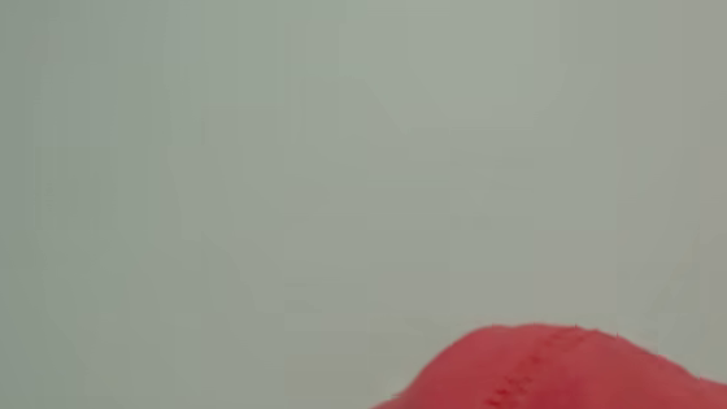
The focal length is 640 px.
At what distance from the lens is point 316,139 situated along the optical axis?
18.33 inches

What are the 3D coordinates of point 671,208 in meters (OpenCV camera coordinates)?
(0.253, -0.003, 0.501)

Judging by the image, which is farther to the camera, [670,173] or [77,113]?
[670,173]

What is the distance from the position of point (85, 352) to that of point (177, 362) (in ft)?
0.17

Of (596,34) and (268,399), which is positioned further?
(596,34)

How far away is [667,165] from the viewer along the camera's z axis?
50.2cm

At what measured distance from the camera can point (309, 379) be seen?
0.45 m

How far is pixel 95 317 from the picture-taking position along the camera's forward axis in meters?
0.44

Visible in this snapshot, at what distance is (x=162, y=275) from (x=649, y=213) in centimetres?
36.4

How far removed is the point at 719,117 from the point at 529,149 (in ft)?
0.59

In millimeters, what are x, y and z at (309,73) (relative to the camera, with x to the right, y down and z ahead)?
(-33, -85, 469)

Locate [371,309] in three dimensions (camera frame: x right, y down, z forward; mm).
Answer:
(4, 74, 462)

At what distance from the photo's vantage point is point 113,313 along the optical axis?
441 mm

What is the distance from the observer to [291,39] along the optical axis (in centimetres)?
46.8

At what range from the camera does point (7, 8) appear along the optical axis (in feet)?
1.47

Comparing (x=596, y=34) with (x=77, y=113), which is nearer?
(x=77, y=113)

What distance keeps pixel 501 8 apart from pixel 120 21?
0.815 feet

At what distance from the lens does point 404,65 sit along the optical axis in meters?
0.48

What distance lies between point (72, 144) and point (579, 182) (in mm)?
340

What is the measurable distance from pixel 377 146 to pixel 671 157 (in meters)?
0.24

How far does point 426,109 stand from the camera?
1.566 feet
